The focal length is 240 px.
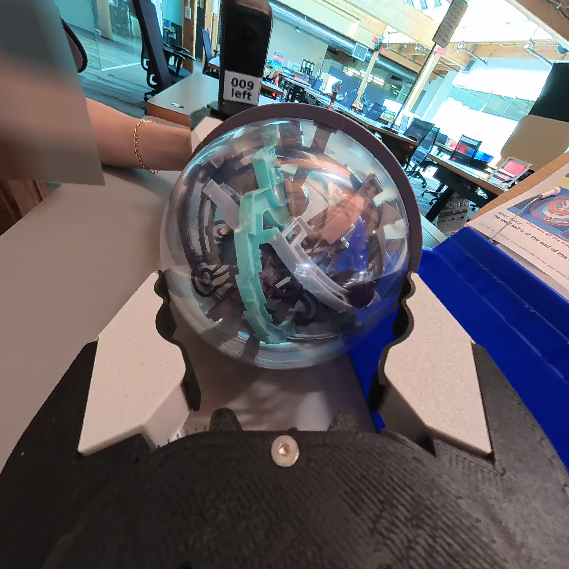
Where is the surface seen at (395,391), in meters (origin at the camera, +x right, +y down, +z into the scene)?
(0.030, 0.029, 0.065)

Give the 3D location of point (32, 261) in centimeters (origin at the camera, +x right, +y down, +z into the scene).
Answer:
(-21.2, -1.9, 20.1)

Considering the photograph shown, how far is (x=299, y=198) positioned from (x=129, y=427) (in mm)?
108

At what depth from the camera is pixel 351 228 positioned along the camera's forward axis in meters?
0.120

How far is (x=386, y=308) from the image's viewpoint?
12.9 cm

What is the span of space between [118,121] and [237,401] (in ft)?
1.213

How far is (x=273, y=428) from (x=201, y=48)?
6094 millimetres

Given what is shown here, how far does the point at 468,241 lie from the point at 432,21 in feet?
24.409

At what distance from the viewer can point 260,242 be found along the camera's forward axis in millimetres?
113

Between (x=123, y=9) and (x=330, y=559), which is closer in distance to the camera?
(x=330, y=559)

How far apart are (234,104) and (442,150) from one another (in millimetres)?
5921

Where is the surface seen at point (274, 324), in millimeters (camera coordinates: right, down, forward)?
(-5, 20, 121)

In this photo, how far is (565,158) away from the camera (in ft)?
1.023

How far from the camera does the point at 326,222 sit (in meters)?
0.118

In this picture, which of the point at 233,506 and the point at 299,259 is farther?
the point at 299,259

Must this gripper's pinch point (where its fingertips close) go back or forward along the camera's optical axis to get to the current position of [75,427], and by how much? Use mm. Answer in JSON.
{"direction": "back", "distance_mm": 96}

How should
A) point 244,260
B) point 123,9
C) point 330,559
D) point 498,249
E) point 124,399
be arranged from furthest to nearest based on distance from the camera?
point 123,9, point 498,249, point 244,260, point 124,399, point 330,559

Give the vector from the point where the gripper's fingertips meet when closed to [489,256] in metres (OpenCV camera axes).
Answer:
(0.259, -0.021, 0.149)

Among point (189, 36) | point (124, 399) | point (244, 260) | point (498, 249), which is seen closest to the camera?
point (124, 399)

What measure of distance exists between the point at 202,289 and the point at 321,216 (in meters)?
0.070

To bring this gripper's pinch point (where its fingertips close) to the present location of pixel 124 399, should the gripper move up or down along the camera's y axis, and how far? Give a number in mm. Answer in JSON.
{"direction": "down", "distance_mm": 45}

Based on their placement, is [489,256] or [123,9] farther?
[123,9]

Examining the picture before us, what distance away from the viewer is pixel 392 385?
0.067m

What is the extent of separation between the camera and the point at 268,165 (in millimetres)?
119

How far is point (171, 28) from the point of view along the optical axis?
405.4 cm

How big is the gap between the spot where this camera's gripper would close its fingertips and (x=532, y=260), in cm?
30.6

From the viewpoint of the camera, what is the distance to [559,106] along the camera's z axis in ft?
4.178
